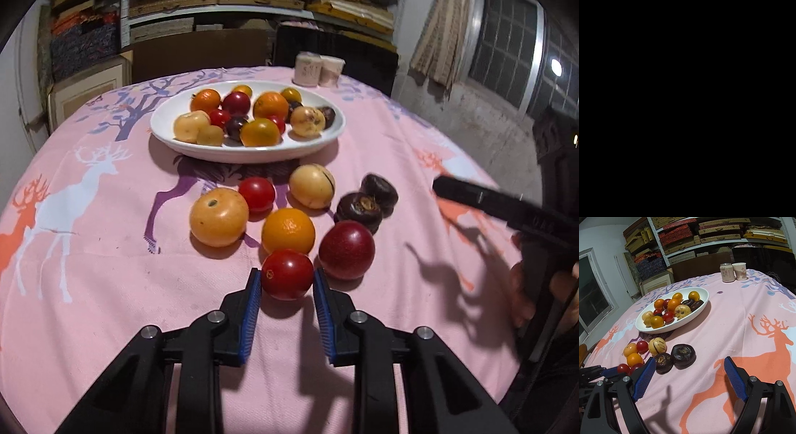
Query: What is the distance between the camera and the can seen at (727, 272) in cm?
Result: about 40.3 cm
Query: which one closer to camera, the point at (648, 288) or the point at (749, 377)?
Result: the point at (749, 377)
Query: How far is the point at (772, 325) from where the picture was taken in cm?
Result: about 16.3 cm
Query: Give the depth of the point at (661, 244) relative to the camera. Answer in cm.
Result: about 110.6 cm
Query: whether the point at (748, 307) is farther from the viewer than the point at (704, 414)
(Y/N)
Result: Y
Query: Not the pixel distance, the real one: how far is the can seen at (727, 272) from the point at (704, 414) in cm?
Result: about 49.9 cm
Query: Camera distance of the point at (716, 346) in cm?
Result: about 17.6 cm
